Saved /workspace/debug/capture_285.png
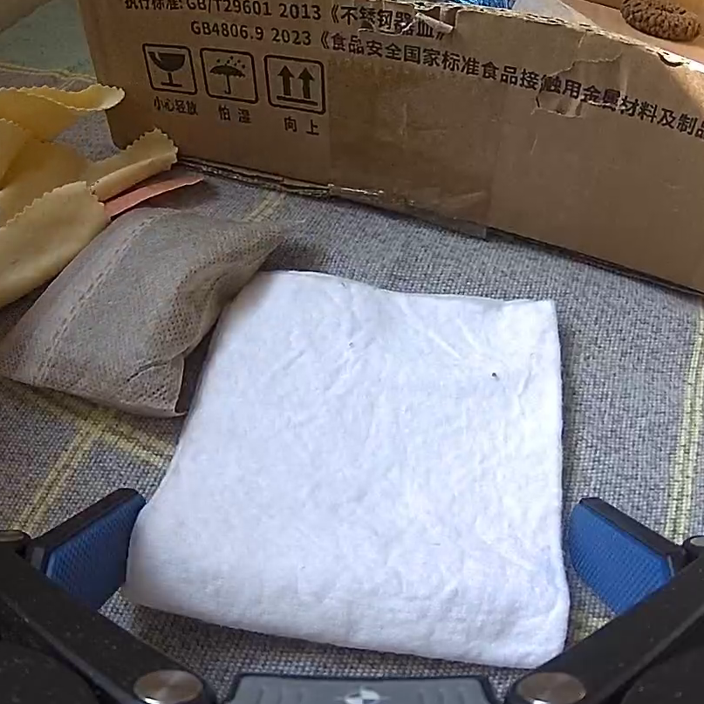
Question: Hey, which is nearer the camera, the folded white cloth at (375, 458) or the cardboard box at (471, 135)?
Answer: The folded white cloth.

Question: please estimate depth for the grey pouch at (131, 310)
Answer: 167 mm.

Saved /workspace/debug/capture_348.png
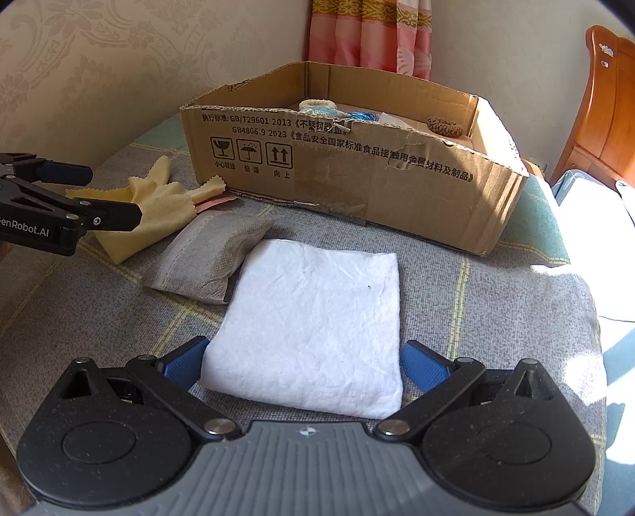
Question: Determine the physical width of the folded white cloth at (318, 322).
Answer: 95 mm.

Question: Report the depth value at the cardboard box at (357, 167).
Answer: 178 mm.

